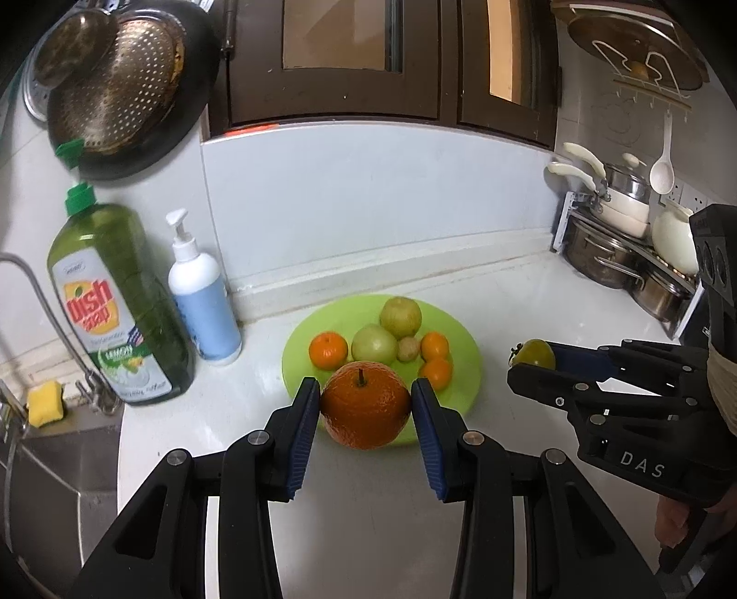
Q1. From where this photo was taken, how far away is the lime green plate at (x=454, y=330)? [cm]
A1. 34.1 centimetres

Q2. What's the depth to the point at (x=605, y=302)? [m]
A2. 0.430 metres

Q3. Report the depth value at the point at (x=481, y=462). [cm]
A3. 6.6 centimetres

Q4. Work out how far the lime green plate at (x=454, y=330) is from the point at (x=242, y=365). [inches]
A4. 10.4 inches

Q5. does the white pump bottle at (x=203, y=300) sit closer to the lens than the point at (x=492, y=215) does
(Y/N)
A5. Y

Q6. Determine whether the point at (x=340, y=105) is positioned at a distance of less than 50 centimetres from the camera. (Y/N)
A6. Y

